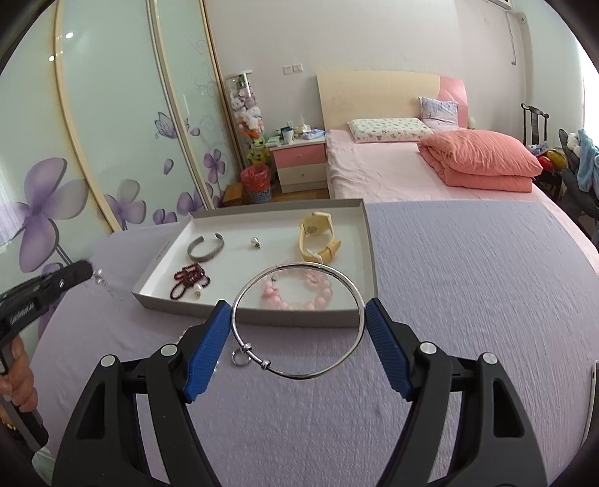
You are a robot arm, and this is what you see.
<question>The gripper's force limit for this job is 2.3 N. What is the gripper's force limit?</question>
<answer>The gripper's force limit is 2.3 N.</answer>
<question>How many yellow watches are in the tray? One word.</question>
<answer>One</answer>
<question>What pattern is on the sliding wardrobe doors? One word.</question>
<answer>Floral</answer>
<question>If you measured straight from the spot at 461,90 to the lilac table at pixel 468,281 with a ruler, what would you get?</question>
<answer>From the spot at 461,90 to the lilac table at pixel 468,281 it is 2390 millimeters.</answer>
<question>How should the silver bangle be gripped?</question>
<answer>Gently, to avoid bending it</answer>
